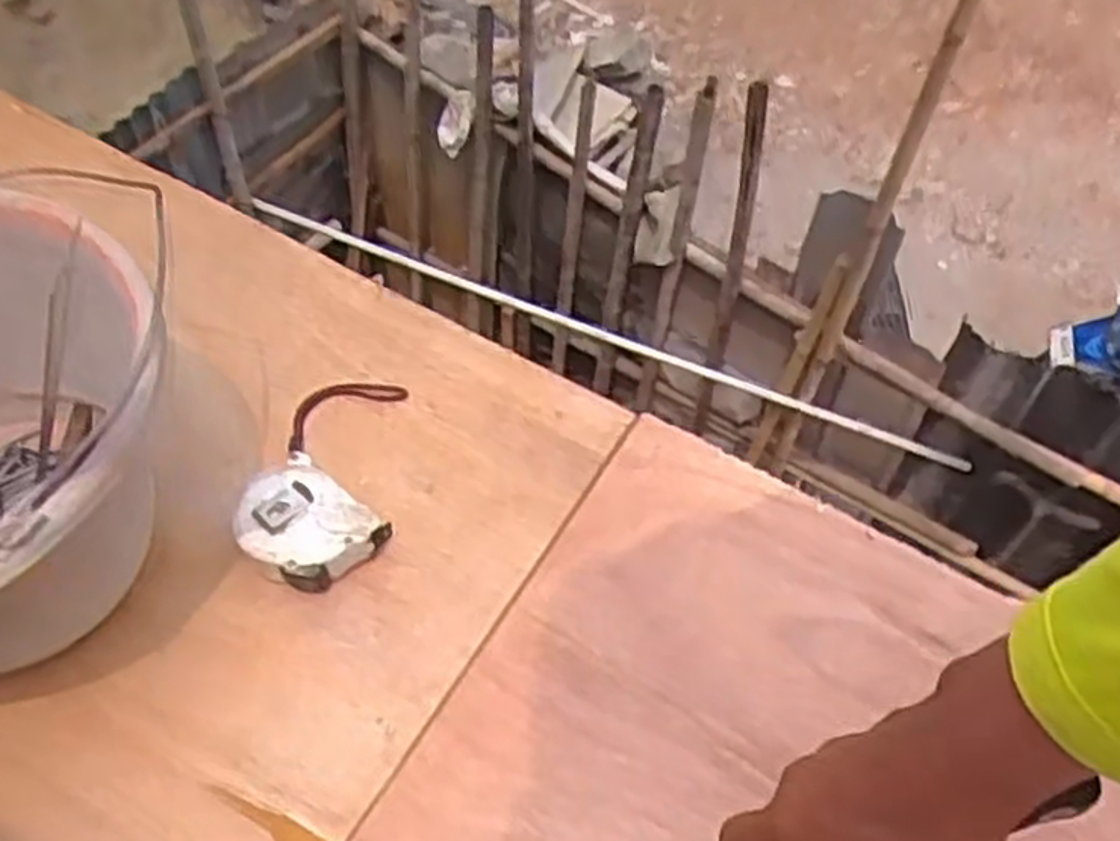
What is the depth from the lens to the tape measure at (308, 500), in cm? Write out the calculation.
Opposite edges: (323, 386), (322, 592)
True size across the line of sight ≈ 12.1 cm
Size in the image = √((323 - 322)² + (592 - 386)²) = 206 px
Focal length ≈ 1080 px
Depth = focal length · true size / size in the image = 1080 · 12.1 / 206 = 63.4 cm
